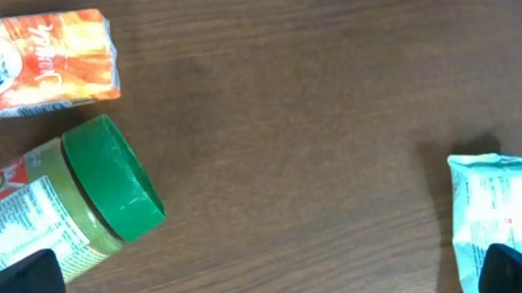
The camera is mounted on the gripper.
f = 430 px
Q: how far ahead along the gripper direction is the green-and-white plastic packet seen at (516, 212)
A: 141 millimeters.
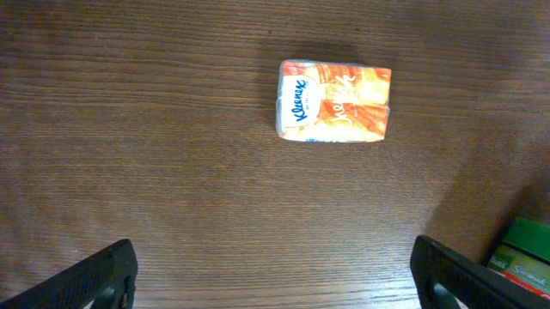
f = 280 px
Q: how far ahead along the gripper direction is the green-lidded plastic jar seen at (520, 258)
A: 88 millimeters.
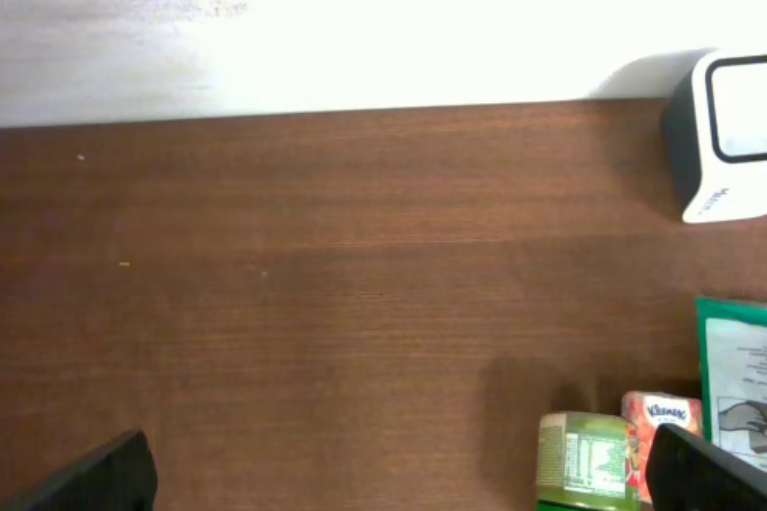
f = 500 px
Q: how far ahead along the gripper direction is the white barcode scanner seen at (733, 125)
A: 342 millimeters.
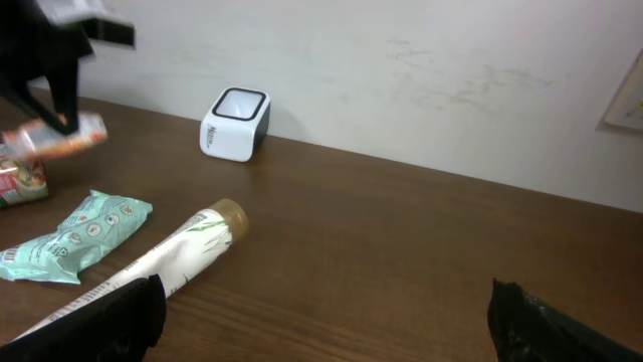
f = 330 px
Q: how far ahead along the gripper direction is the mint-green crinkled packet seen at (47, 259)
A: 119 millimeters.
